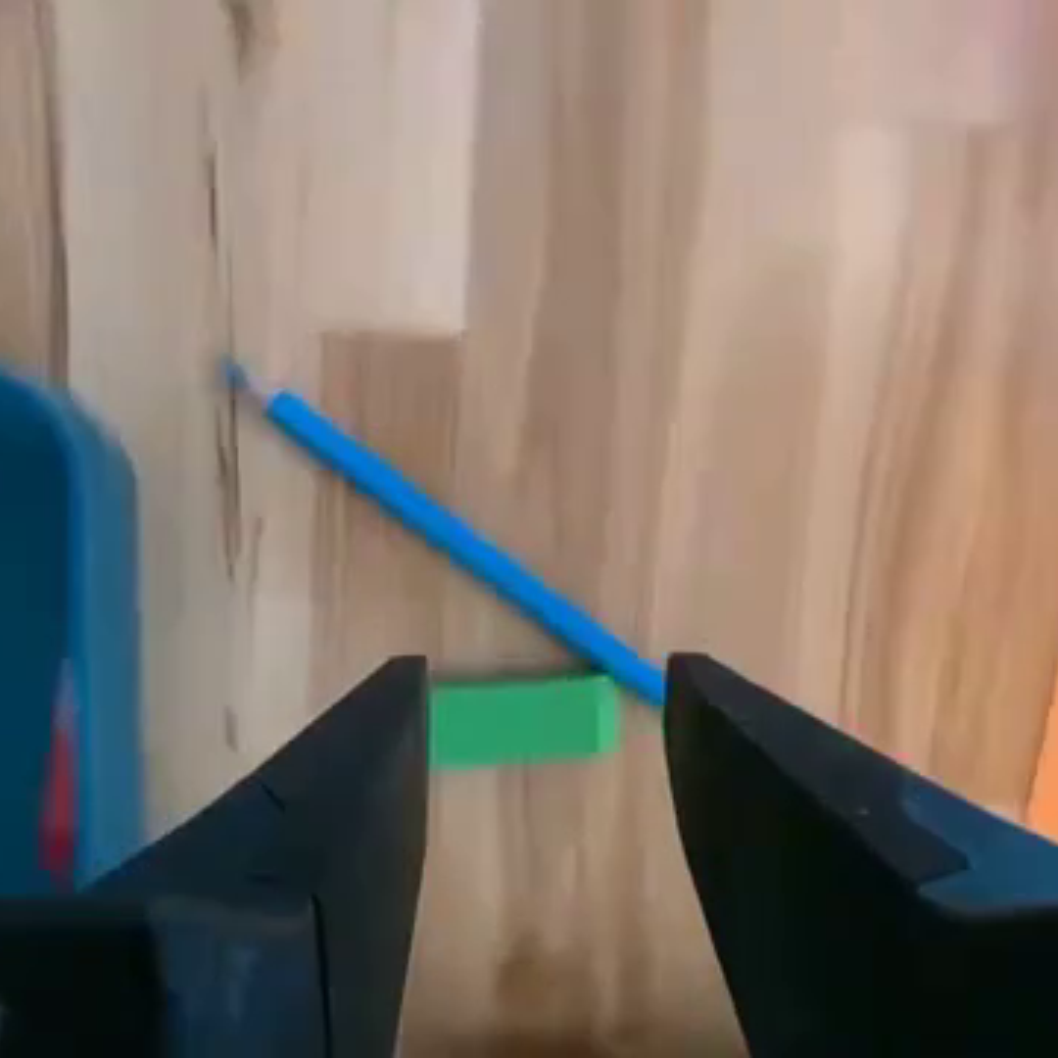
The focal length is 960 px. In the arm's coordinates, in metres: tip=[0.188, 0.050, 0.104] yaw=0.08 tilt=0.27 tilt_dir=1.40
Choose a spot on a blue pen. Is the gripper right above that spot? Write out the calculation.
Blue pen: pixel (451, 545)
Going straight down, the gripper lands at: (480, 560)
Error right in the image ≈ -0.007 m
Error up in the image ≈ 0.004 m
Image right, in the arm's axes = (cos(yaw), sin(yaw)) = (cos(0.08), sin(0.08)) = (0.997, 0.080)
Image up, in the arm's axes = (-sin(yaw), cos(yaw)) = (-0.080, 0.997)
Move = error right · image right + error up · image up = -0.007 · (0.997, 0.080) + 0.004 · (-0.080, 0.997) = (-0.007, 0.003) m
Target = tip + move = (0.188, 0.050) + (-0.007, 0.003) = (0.181, 0.053) m
Distance to move = √((-0.007)² + 0.003²) = 0.008 m
Lined up (within 0.02 m)? 0.008 < 0.02, so yes
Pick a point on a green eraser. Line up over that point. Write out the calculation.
Green eraser: pixel (524, 718)
Going straight down, the gripper lands at: (480, 560)
Error right in the image ≈ 0.011 m
Error up in the image ≈ -0.038 m
Image right, in the arm's axes = (cos(yaw), sin(yaw)) = (cos(0.08), sin(0.08)) = (0.997, 0.080)
Image up, in the arm's axes = (-sin(yaw), cos(yaw)) = (-0.080, 0.997)
Move = error right · image right + error up · image up = 0.011 · (0.997, 0.080) + (-0.038) · (-0.080, 0.997) = (0.014, -0.037) m
Target = tip + move = (0.188, 0.050) + (0.014, -0.037) = (0.202, 0.013) m
Distance to move = √(0.014² + (-0.037)²) = 0.040 m
Already lined up (within 0.02 m)? 0.040 ≥ 0.02, so no
